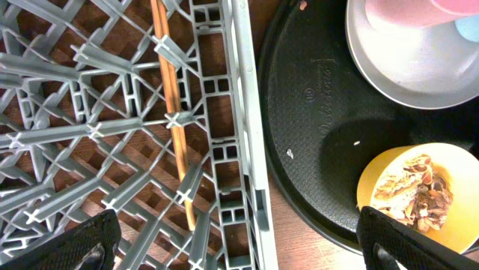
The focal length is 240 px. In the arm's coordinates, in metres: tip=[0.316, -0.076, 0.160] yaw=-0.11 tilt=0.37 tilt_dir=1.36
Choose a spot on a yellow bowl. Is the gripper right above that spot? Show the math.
Yellow bowl: at (458, 235)
Spot straight below the gripper: (232, 154)
Offset right in the image ≈ 0.246 m
Offset up in the image ≈ -0.086 m
Image right, in the arm's axes = (cos(yaw), sin(yaw)) = (cos(-0.11), sin(-0.11)) = (0.994, -0.110)
Image up, in the arm's axes = (-sin(yaw), cos(yaw)) = (0.110, 0.994)
Move = offset right · image right + offset up · image up = 0.246 · (0.994, -0.110) + (-0.086) · (0.110, 0.994) = (0.235, -0.113) m
New position = tip + move = (0.316, -0.076) + (0.235, -0.113) = (0.551, -0.189) m
Length of the move = √(0.235² + (-0.113)²) = 0.261 m
Lined up (within 0.02 m)? 0.261 ≥ 0.02, so no
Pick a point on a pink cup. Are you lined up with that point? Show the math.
Pink cup: at (446, 13)
Spot straight below the gripper: (232, 154)
Offset right in the image ≈ 0.154 m
Offset up in the image ≈ 0.117 m
Image right, in the arm's axes = (cos(yaw), sin(yaw)) = (cos(-0.11), sin(-0.11)) = (0.994, -0.110)
Image up, in the arm's axes = (-sin(yaw), cos(yaw)) = (0.110, 0.994)
Move = offset right · image right + offset up · image up = 0.154 · (0.994, -0.110) + 0.117 · (0.110, 0.994) = (0.166, 0.099) m
New position = tip + move = (0.316, -0.076) + (0.166, 0.099) = (0.482, 0.023) m
Length of the move = √(0.166² + 0.099²) = 0.193 m
Lined up (within 0.02 m)? 0.193 ≥ 0.02, so no
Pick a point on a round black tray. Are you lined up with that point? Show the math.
Round black tray: at (333, 123)
Spot straight below the gripper: (232, 154)
Offset right in the image ≈ 0.110 m
Offset up in the image ≈ 0.033 m
Image right, in the arm's axes = (cos(yaw), sin(yaw)) = (cos(-0.11), sin(-0.11)) = (0.994, -0.110)
Image up, in the arm's axes = (-sin(yaw), cos(yaw)) = (0.110, 0.994)
Move = offset right · image right + offset up · image up = 0.110 · (0.994, -0.110) + 0.033 · (0.110, 0.994) = (0.113, 0.021) m
New position = tip + move = (0.316, -0.076) + (0.113, 0.021) = (0.429, -0.055) m
Length of the move = √(0.113² + 0.021²) = 0.115 m
Lined up (within 0.02 m)? 0.115 ≥ 0.02, so no
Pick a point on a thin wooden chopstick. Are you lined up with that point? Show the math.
Thin wooden chopstick: at (160, 18)
Spot straight below the gripper: (232, 154)
Offset right in the image ≈ -0.066 m
Offset up in the image ≈ 0.127 m
Image right, in the arm's axes = (cos(yaw), sin(yaw)) = (cos(-0.11), sin(-0.11)) = (0.994, -0.110)
Image up, in the arm's axes = (-sin(yaw), cos(yaw)) = (0.110, 0.994)
Move = offset right · image right + offset up · image up = -0.066 · (0.994, -0.110) + 0.127 · (0.110, 0.994) = (-0.052, 0.133) m
New position = tip + move = (0.316, -0.076) + (-0.052, 0.133) = (0.264, 0.057) m
Length of the move = √((-0.052)² + 0.133²) = 0.143 m
Lined up (within 0.02 m)? 0.143 ≥ 0.02, so no
